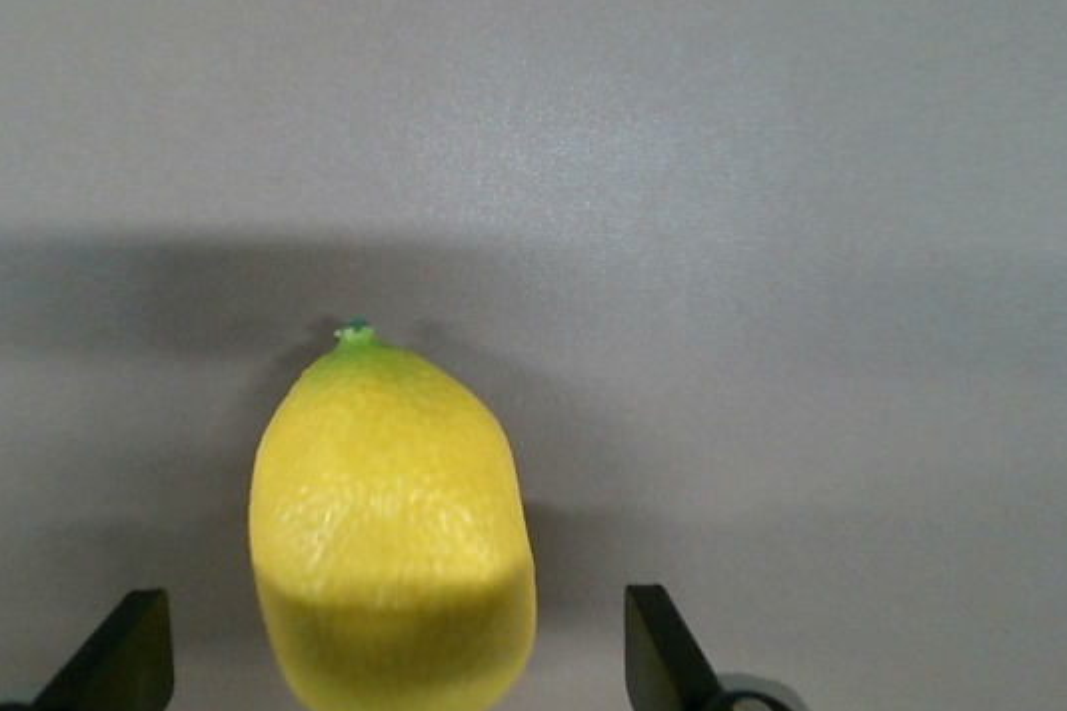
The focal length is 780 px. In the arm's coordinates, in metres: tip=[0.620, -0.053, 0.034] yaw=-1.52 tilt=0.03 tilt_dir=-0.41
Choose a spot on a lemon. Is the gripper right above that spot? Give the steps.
Lemon: pixel (390, 542)
Going straight down, the gripper lands at: (399, 598)
Offset right in the picture ~ 0.000 m
Offset up in the picture ~ 0.018 m
Picture right, in the arm's axes = (cos(yaw), sin(yaw)) = (cos(-1.52), sin(-1.52)) = (0.051, -0.999)
Picture up, in the arm's axes = (-sin(yaw), cos(yaw)) = (0.999, 0.051)
Move = offset right * picture right + offset up * picture up = 0.000 * (0.051, -0.999) + 0.018 * (0.999, 0.051) = (0.018, 0.001) m
Target = tip + move = (0.620, -0.053) + (0.018, 0.001) = (0.638, -0.052) m
Length of the move = sqrt(0.018**2 + 0.001**2) = 0.018 m
Lined up (within 0.02 m)? 0.018 < 0.02, so yes
